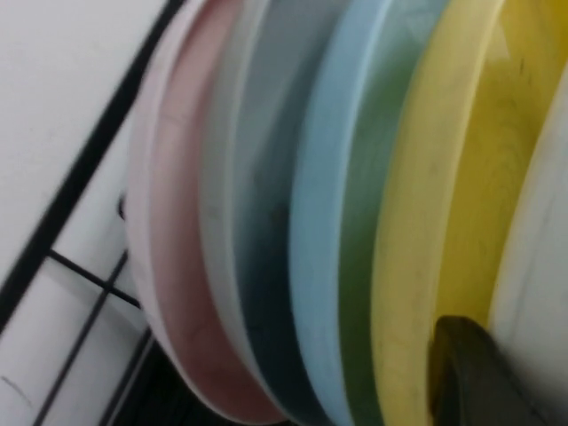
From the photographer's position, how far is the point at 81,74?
0.28 metres

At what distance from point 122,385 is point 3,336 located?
9.2 centimetres

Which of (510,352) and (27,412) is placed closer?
(510,352)

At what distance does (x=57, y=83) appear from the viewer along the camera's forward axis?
10.89 inches

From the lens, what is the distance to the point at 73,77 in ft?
0.93

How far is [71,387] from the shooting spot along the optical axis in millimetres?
332

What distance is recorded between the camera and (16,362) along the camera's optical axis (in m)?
0.30

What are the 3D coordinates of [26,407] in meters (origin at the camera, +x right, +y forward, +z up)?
(-0.148, 0.309, -0.108)

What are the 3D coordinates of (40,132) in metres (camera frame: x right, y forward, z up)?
(-0.125, 0.276, 0.043)

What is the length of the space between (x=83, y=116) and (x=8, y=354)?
0.441ft

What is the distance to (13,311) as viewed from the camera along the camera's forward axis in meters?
0.29

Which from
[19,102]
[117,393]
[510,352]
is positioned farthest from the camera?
[117,393]

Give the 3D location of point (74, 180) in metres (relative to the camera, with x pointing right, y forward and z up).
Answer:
(-0.115, 0.294, 0.020)

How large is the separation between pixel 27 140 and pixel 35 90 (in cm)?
2.5

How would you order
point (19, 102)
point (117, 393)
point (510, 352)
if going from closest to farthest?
point (510, 352) < point (19, 102) < point (117, 393)

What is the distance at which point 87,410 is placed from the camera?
0.34m

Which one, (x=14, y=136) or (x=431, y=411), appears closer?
(x=431, y=411)

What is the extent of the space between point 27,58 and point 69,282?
124mm

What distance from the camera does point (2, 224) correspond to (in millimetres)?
270

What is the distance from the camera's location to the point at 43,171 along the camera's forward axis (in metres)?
0.28

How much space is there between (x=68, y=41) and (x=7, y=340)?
0.16 metres

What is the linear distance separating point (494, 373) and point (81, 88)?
261 mm

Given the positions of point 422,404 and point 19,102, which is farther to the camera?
point 19,102
